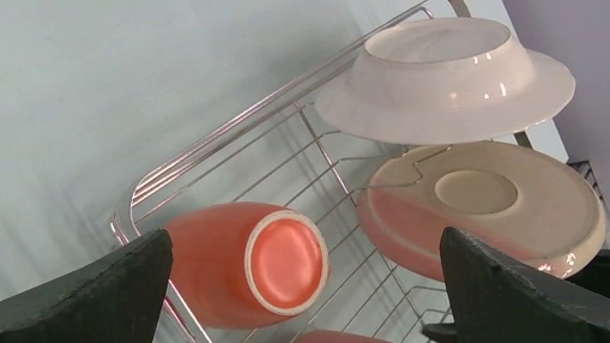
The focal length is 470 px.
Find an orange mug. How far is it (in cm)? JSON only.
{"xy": [251, 266], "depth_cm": 24.6}
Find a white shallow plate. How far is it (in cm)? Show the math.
Pixel: (512, 194)
Endpoints: (360, 213), (602, 208)
Apparent size = √((602 − 360)² + (213 − 208)²) = 242 px
True size ≈ 19.6 cm
Depth = focal length × true size / apparent size = 470 × 19.6 / 242 = 38.1 cm
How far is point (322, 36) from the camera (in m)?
0.49
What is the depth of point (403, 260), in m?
0.36
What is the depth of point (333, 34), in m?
0.50
